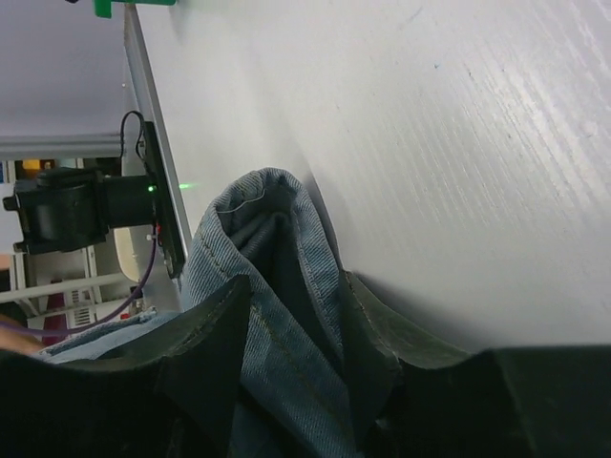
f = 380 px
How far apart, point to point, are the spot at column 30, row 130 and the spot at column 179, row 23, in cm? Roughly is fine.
Roughly 56 cm
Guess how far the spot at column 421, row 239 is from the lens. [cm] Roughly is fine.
Roughly 11 cm
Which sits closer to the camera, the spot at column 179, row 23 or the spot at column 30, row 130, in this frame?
The spot at column 179, row 23
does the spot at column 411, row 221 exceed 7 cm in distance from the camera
Yes
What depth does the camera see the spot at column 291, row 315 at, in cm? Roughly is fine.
Roughly 15 cm
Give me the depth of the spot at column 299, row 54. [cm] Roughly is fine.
Roughly 16 cm
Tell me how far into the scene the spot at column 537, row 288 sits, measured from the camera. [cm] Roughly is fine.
Roughly 8 cm
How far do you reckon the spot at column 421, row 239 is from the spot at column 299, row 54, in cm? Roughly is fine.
Roughly 10 cm
